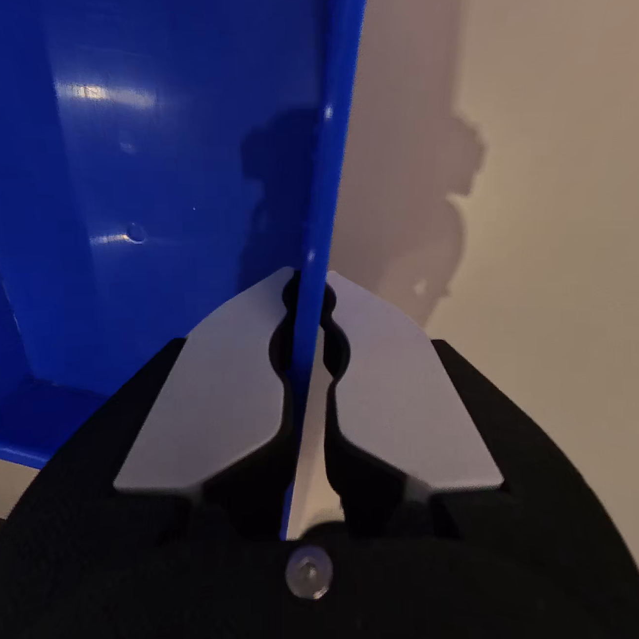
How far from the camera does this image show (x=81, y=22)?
0.489 ft

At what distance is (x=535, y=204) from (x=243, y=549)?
0.162 m

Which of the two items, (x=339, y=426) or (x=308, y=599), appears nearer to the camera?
(x=308, y=599)

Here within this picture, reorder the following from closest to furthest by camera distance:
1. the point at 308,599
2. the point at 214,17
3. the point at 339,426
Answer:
the point at 308,599 < the point at 339,426 < the point at 214,17

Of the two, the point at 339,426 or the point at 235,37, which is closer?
the point at 339,426

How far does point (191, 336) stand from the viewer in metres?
0.098

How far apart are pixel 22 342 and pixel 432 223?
0.254m

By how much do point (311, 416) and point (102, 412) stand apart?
175mm

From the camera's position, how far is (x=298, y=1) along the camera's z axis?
13.4cm

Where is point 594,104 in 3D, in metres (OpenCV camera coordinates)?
(0.098, -0.076, 0.136)

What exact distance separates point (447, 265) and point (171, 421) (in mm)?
142

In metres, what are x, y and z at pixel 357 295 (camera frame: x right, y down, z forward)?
(0.011, -0.007, 0.113)

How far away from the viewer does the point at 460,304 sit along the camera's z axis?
0.188 m

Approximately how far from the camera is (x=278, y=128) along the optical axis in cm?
15.8

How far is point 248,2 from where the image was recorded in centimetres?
13.7

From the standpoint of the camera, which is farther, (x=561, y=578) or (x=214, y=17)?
(x=214, y=17)

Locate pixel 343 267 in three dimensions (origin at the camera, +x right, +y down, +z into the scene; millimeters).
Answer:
(12, -26, 189)

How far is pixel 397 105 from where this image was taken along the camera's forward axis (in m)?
0.148

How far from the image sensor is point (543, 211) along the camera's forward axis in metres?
0.159

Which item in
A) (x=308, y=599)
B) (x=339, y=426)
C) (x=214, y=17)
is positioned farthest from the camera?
(x=214, y=17)

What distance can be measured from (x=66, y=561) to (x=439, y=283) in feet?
0.543

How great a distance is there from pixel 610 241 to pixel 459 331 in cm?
7.2

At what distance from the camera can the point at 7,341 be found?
0.237m
